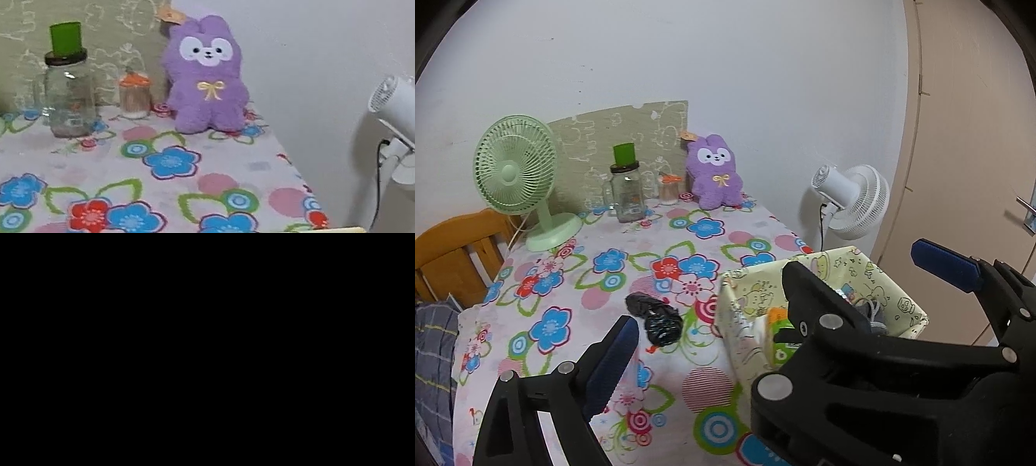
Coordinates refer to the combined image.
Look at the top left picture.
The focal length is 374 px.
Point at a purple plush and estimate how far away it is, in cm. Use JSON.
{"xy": [208, 73], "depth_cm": 60.9}
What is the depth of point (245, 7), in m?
0.678
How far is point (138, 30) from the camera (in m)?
0.674
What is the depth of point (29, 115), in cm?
68.7
